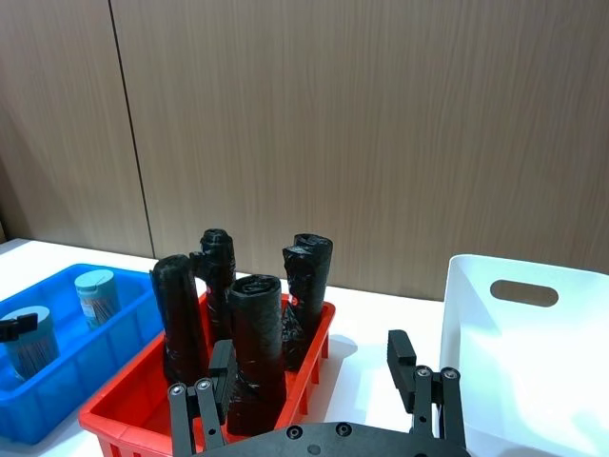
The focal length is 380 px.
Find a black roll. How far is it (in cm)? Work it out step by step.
Pixel: (185, 356)
Opposite edges: (162, 323), (200, 317)
Apparent size = √((200 - 162)² + (323 - 317)²) = 38 px
Actual size ≈ 3.7 cm
Depth = focal length × actual size / apparent size = 380 × 3.7 / 38 = 37.0 cm
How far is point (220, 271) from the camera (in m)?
0.455
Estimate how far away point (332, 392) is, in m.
0.434
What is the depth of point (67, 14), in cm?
62.7
